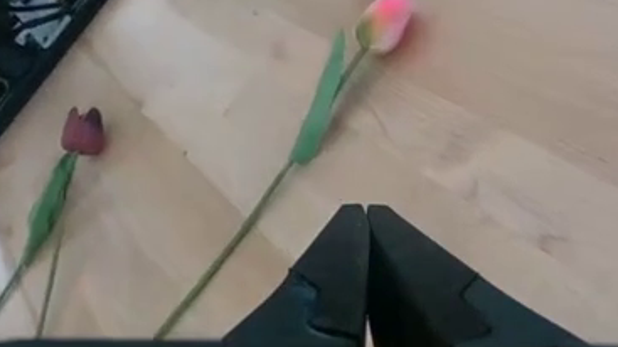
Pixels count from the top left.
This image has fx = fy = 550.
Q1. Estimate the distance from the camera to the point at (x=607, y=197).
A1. 0.27m

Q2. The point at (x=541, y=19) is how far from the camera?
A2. 0.32m

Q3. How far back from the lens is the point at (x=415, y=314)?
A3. 0.07m

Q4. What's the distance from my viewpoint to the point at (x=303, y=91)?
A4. 0.41m

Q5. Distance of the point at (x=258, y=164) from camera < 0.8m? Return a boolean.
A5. True

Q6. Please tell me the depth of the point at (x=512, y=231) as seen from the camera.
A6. 0.29m

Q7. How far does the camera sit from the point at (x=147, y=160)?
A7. 0.48m

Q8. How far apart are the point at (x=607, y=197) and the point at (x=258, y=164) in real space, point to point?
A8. 0.23m

